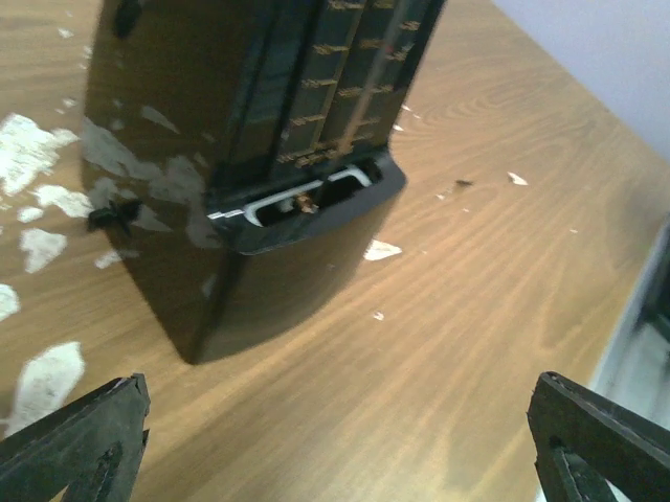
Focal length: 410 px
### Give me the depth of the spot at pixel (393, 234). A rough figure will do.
23 centimetres

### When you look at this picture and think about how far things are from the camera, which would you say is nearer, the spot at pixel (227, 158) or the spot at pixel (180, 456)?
the spot at pixel (227, 158)

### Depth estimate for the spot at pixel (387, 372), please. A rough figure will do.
18 centimetres

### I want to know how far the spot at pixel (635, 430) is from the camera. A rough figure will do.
6 centimetres

